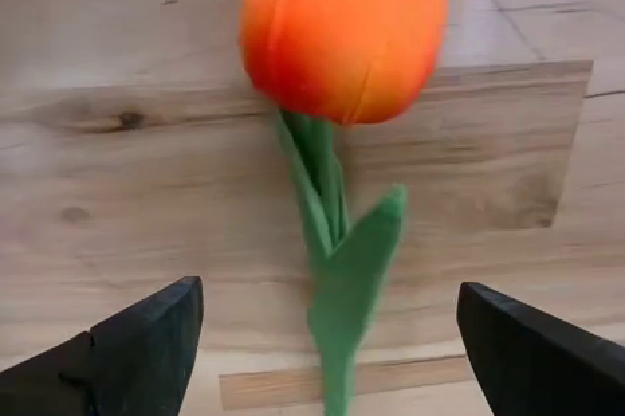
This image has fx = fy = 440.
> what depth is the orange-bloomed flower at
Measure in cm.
6.2 cm
